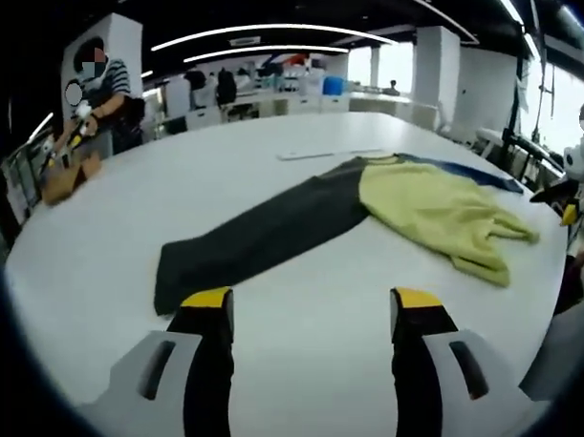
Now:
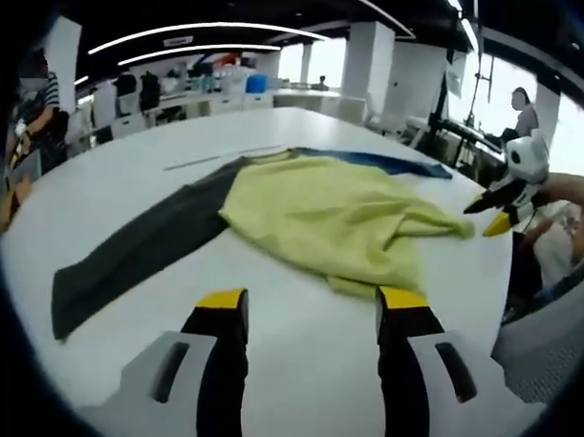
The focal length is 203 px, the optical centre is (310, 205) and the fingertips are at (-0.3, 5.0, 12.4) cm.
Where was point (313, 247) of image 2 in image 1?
[440, 237]
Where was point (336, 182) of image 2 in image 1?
[443, 187]
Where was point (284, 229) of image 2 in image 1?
[417, 221]
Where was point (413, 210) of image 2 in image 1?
[499, 216]
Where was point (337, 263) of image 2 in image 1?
[458, 251]
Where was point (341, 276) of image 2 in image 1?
[462, 260]
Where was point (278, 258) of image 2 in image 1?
[418, 244]
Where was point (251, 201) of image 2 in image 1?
[385, 196]
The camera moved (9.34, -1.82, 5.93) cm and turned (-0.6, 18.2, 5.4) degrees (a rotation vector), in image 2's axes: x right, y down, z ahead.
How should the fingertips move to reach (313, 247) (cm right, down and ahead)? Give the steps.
Same point in image 1: (440, 237)
Lens distortion: too large to triangulate
Estimated depth ≈ 21.1 cm
Right of the camera = (x − centre x) × depth ÷ focal length = (313 − 310) × 21.1 ÷ 203 = 0.3 cm
Down from the camera = (y − centre y) × depth ÷ focal length = (247 − 205) × 21.1 ÷ 203 = 4.4 cm
From the fingertips = (right, down, depth) − fingertips = (0.3, 4.4, 21.1) − (-0.3, 5.0, 12.4) = (0.6, -0.6, 8.7) cm
Is that point where the fingertips would close? no
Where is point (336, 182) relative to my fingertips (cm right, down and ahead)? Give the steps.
Same point in image 1: (443, 187)
Lens distortion: too large to triangulate
Estimated depth ≈ 34.3 cm
Right of the camera = (x − centre x) × depth ÷ focal length = (336 − 310) × 34.3 ÷ 203 = 4.4 cm
Down from the camera = (y − centre y) × depth ÷ focal length = (182 − 205) × 34.3 ÷ 203 = -3.9 cm
From the fingertips = (right, down, depth) − fingertips = (4.4, -3.9, 34.3) − (-0.3, 5.0, 12.4) = (4.7, -8.9, 21.9) cm
Is that point where the fingertips would close? no
